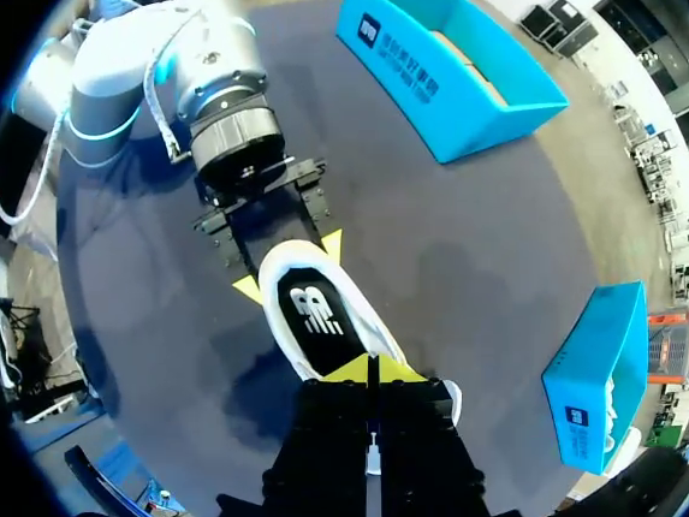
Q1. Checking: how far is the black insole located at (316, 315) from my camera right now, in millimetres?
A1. 238

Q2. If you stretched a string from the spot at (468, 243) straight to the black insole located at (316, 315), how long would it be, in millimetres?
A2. 232

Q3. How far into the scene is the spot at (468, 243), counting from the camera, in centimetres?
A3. 32.6

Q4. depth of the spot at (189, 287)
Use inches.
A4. 10.2

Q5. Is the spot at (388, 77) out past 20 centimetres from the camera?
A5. Yes

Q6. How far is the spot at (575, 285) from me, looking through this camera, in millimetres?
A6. 360

